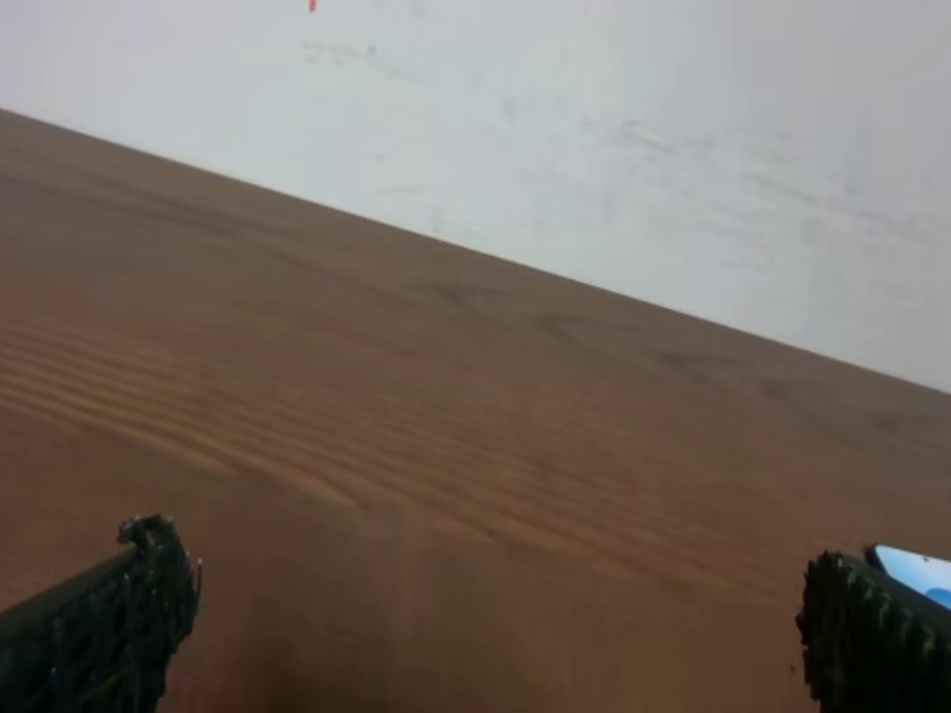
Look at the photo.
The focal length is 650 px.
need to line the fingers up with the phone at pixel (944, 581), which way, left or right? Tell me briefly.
Right, that's it.
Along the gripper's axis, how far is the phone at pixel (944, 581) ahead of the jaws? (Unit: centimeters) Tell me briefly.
21.3 cm in the pointing direction.
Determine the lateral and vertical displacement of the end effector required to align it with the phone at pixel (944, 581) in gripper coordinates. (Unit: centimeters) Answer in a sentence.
Go 26.7 cm right and 21.5 cm down.
